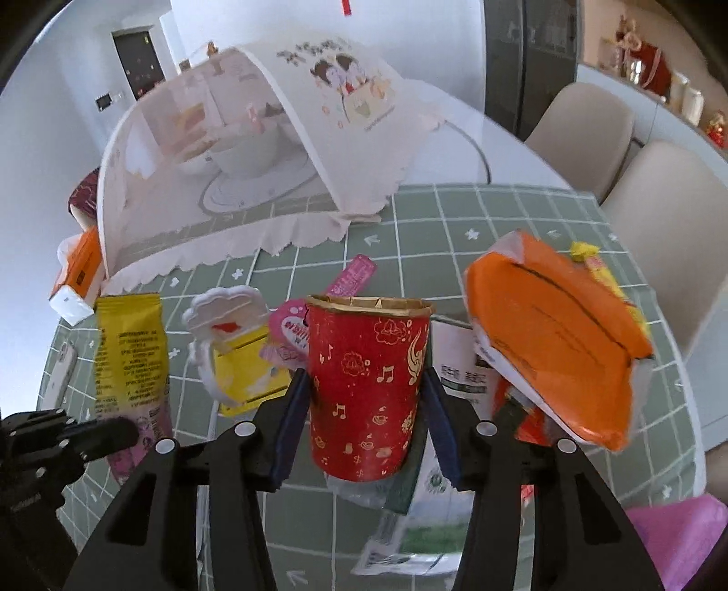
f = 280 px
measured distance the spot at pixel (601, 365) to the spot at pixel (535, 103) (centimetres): 151.6
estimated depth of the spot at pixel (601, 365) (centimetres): 11.7
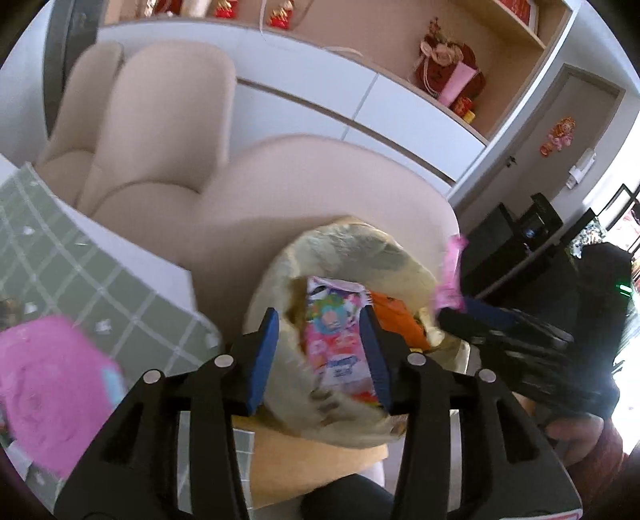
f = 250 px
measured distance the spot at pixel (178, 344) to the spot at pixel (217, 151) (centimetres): 59.7
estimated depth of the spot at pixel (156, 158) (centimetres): 59.9
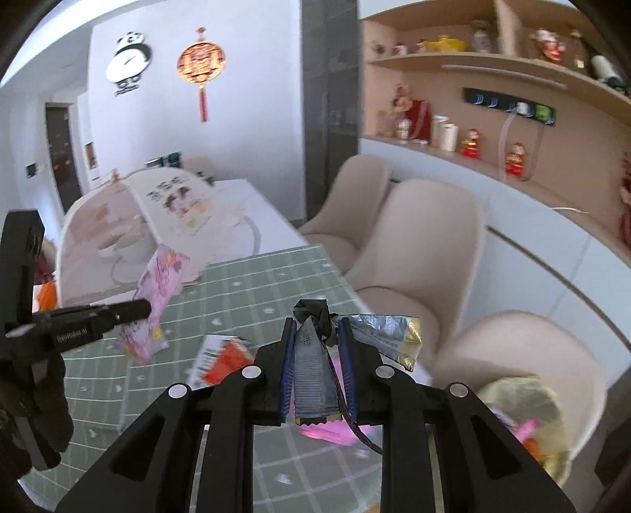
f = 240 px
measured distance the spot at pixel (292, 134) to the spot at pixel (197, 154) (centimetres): 82.7
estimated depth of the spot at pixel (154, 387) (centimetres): 28.4
